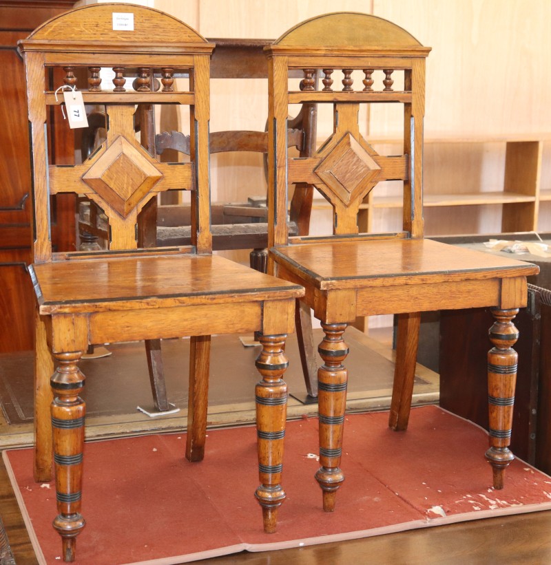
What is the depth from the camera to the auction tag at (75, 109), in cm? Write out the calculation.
Edge pixels: (72, 90), (79, 128)
True size parallel to the image plane ≈ 8.9 cm
Apparent size = √((79 - 72)² + (128 - 90)²) = 39 px
Focal length ≈ 820 px
Distance = focal length × true size / apparent size = 820 × 8.9 / 39 = 187.1 cm
